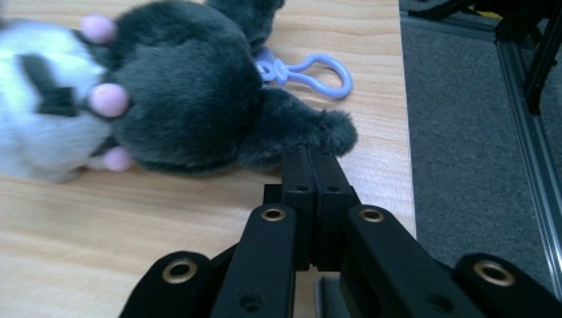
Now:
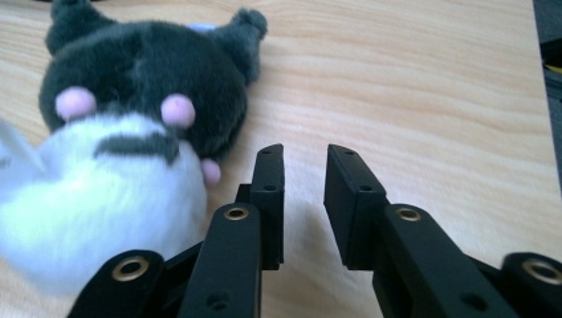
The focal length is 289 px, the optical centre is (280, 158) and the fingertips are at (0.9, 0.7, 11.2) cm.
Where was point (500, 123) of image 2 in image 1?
[357, 30]
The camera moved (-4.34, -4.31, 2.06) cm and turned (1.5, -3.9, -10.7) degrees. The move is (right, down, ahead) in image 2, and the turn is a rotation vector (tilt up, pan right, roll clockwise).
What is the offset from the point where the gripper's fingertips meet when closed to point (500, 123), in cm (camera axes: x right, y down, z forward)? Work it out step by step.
In image 1: (357, 30)
Lens distortion: small
Without the rotation = (357, 30) rotated by (-1.5, 3.9, 10.7) degrees = (400, 55)
Disparity in x = 400 - 500 = -100 px
Pixels from centre = 400 - 280 = 120 px
Depth = (focal length * move right - pixels from centre * move ahead) / disparity = (289 * (-4.34) - 120 * 2.06) / (-100) = (-1254.26 - 247.2) / (-100) = -1501.46 / (-100) = 15.0 cm
Right of the camera = (x - centre x) * depth / focal length = (500 - 280) * 15.0 / 289 = 11.4 cm
Down from the camera = (y - centre y) * depth / focal length = (123 - 158) * 15.0 / 289 = -1.8 cm
Offset = (right, down, depth) - fingertips = (11.4, -1.8, 15.0) - (0.9, 0.7, 11.2) = (10.5, -2.5, 3.8) cm
Between the fingers? no
